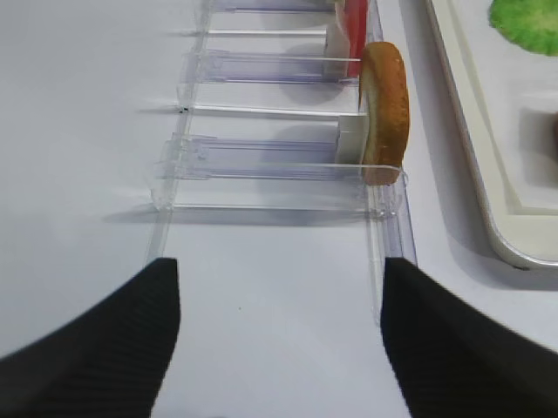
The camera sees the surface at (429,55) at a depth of 0.420 m.
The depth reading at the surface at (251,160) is 0.347 m.
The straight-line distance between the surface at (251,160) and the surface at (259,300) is 0.118 m.
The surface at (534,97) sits 0.381 m from the camera.
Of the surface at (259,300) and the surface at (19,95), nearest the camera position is the surface at (259,300).
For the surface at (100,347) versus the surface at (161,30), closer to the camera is the surface at (100,347).
